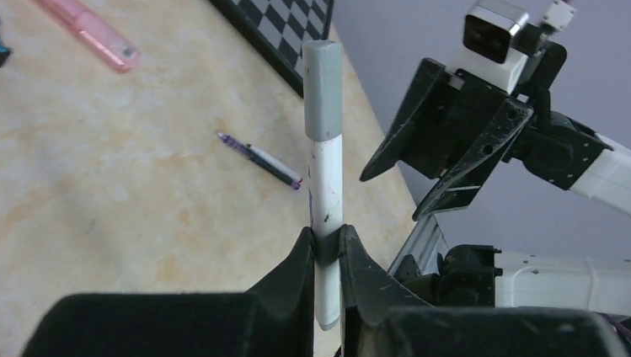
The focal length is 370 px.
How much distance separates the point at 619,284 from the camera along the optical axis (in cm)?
39.2

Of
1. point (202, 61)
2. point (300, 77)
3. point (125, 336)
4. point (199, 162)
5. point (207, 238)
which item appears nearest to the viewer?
point (125, 336)

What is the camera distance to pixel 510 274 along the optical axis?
0.437 meters

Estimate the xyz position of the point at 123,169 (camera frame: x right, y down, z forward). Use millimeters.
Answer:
(-147, -7, 283)

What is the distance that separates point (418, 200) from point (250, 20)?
1.723ft

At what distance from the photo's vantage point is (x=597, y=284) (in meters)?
0.401

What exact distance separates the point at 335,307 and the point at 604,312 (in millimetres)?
423

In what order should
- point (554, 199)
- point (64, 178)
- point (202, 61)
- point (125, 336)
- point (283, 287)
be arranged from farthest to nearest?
1. point (554, 199)
2. point (202, 61)
3. point (64, 178)
4. point (283, 287)
5. point (125, 336)

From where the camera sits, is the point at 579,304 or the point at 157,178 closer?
the point at 157,178

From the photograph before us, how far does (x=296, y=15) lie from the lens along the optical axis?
1.857 feet

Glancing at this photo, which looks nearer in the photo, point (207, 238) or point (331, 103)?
point (331, 103)

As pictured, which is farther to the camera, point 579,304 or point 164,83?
point 579,304

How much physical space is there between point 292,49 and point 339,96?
42.9 cm

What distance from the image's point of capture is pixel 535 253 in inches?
28.61

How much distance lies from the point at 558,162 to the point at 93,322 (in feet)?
1.343

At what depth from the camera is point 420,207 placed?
0.284 metres

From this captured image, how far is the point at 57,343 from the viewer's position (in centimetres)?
3.2

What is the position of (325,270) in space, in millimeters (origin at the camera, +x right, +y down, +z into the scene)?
(4, 37, 145)

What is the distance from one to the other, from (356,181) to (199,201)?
0.307 metres

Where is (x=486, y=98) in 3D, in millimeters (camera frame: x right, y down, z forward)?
(141, -66, 295)

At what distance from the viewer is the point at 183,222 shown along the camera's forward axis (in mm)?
307

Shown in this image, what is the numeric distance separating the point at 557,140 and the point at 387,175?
36.1 centimetres

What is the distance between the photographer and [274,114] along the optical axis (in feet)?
1.523
